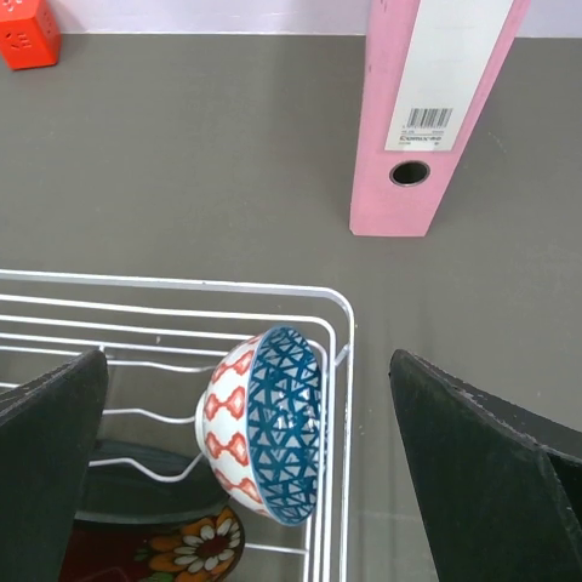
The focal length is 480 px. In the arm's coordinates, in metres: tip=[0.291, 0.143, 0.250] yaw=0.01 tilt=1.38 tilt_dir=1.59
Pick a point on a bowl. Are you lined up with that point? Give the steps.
Bowl: at (266, 424)
Spot straight below the gripper: (271, 458)
Offset right in the picture ≈ -0.004 m
Offset up in the picture ≈ 0.021 m
Picture right, in the arm's axes = (cos(yaw), sin(yaw)) = (cos(0.01), sin(0.01)) = (1.000, 0.010)
Picture up, in the arm's axes = (-sin(yaw), cos(yaw)) = (-0.010, 1.000)
Move = offset right × picture right + offset up × picture up = -0.004 × (1.000, 0.010) + 0.021 × (-0.010, 1.000) = (-0.004, 0.021) m
Target = tip + move = (0.291, 0.143) + (-0.004, 0.021) = (0.287, 0.164) m
Length of the move = √((-0.004)² + 0.021²) = 0.021 m
Lined up (within 0.02 m)? 0.021 ≥ 0.02, so no
